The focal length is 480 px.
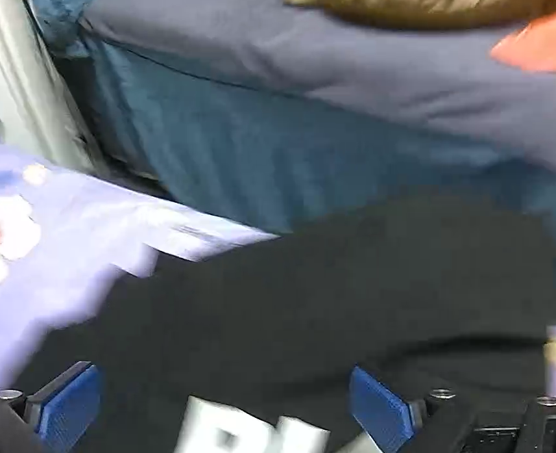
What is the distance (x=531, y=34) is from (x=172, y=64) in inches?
28.24

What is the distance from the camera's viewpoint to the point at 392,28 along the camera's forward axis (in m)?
0.67

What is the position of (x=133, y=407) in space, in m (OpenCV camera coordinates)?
(-0.086, 0.110, 0.270)

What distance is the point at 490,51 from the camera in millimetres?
553

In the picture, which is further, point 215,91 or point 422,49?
point 215,91

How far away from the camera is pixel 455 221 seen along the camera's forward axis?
305 mm

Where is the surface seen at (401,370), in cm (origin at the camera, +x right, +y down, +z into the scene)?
(6.9, 7.7, 25.0)

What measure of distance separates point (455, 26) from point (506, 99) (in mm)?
180

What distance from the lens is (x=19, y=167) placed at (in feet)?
1.76

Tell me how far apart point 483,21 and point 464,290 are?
1.676 ft

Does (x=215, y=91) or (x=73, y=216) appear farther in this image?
(x=215, y=91)

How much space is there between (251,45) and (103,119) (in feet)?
2.30

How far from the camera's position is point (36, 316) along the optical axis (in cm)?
35.8

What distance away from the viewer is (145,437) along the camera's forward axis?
25.5cm

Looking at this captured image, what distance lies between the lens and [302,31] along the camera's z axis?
742mm

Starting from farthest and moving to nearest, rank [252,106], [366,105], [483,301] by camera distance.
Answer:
[252,106], [366,105], [483,301]

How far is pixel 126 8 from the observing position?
105.3 cm
